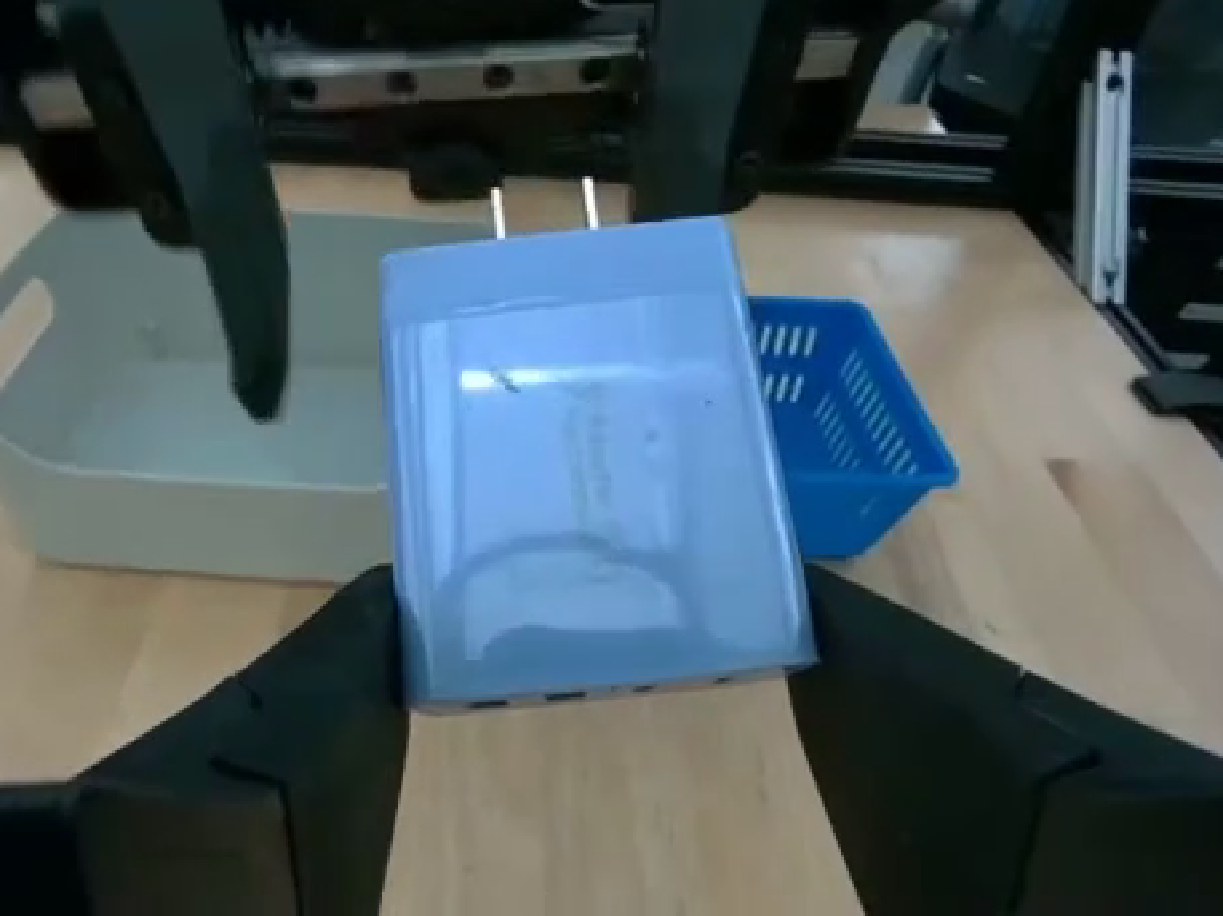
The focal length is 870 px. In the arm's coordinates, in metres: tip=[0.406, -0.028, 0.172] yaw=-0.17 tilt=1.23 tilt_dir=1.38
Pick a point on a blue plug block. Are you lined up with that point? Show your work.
Blue plug block: pixel (596, 559)
Going straight down, the gripper lands at: (591, 594)
Offset right in the image ≈ -0.001 m
Offset up in the image ≈ -0.005 m (measured parallel to the ground, though from here the point appears above the landing spot)
Image right, in the arm's axes = (cos(yaw), sin(yaw)) = (cos(-0.17), sin(-0.17)) = (0.986, -0.169)
Image up, in the arm's axes = (-sin(yaw), cos(yaw)) = (0.169, 0.986)
Move = offset right × image right + offset up × image up = -0.001 × (0.986, -0.169) + (-0.005) × (0.169, 0.986) = (-0.002, -0.005) m
New position = tip + move = (0.406, -0.028) + (-0.002, -0.005) = (0.404, -0.033) m
Distance to move = √((-0.002)² + (-0.005)²) = 0.005 m
Lined up (within 0.02 m)? 0.005 < 0.02, so yes
